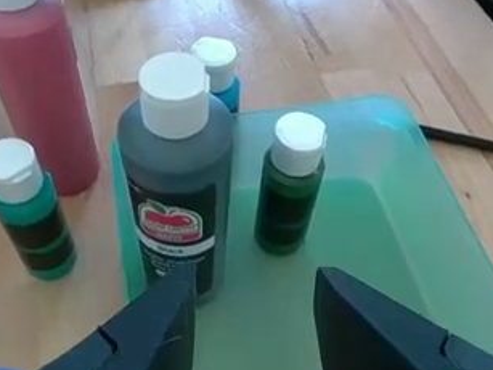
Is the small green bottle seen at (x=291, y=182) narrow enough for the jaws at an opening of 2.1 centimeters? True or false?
false
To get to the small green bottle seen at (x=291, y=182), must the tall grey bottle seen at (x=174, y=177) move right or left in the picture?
right
